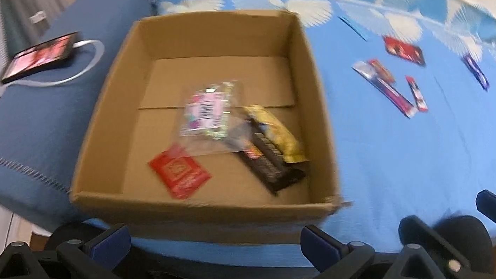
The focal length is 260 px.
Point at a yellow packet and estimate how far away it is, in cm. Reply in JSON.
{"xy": [277, 130], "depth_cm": 35.1}
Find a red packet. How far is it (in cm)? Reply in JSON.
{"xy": [180, 171], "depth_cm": 35.7}
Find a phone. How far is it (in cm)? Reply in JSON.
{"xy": [41, 56], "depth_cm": 32.5}
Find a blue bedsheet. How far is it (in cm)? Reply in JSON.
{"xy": [382, 157], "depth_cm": 36.8}
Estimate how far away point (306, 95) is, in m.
0.346
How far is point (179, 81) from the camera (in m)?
0.451
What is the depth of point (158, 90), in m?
0.444
